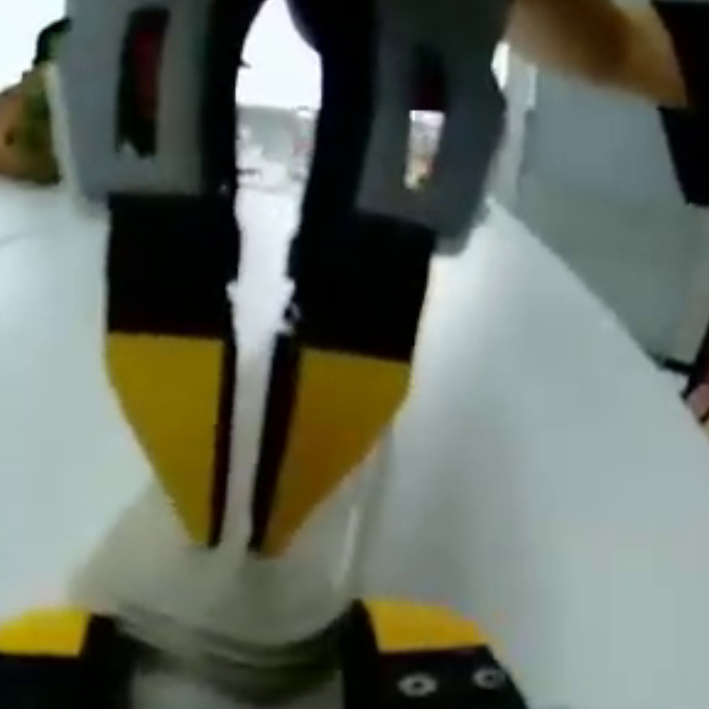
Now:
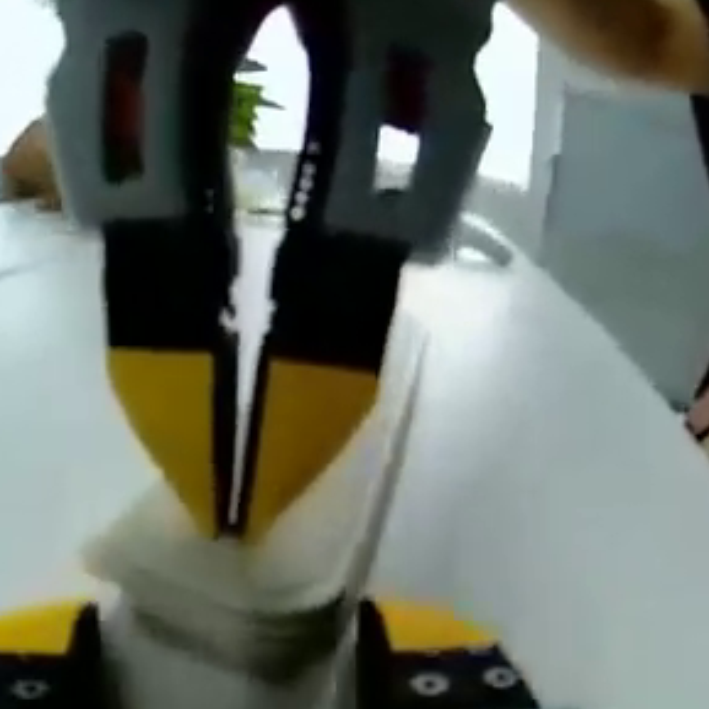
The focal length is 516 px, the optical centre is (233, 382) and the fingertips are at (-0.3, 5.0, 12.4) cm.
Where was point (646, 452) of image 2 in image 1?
[639, 428]
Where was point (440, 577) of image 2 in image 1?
[427, 564]
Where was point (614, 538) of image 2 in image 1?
[608, 517]
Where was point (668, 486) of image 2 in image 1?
[661, 465]
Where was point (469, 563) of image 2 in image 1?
[458, 547]
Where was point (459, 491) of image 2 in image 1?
[448, 469]
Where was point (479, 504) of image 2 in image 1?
[468, 482]
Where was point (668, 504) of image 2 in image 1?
[661, 483]
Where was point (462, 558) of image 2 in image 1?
[450, 542]
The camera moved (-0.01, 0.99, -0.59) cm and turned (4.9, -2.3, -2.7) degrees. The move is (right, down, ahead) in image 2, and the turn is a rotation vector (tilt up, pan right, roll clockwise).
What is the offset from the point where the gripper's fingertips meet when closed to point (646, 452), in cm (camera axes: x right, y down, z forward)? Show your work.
Same point in image 1: (639, 428)
Lens distortion: too large to triangulate
Depth: about 20.8 cm
Right of the camera: about 22.1 cm
Down from the camera: about 3.8 cm
From the fingertips = (right, down, depth) - fingertips = (22.1, 3.8, 20.8) - (-0.3, 5.0, 12.4) = (22.4, -1.2, 8.4) cm
Between the fingers? no
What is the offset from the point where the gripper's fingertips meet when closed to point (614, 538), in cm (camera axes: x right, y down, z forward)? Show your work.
Same point in image 1: (608, 517)
Lens distortion: too large to triangulate
Depth: about 14.9 cm
Right of the camera: about 14.4 cm
Down from the camera: about 5.9 cm
From the fingertips = (right, down, depth) - fingertips = (14.4, 5.9, 14.9) - (-0.3, 5.0, 12.4) = (14.7, 0.9, 2.5) cm
Between the fingers? no
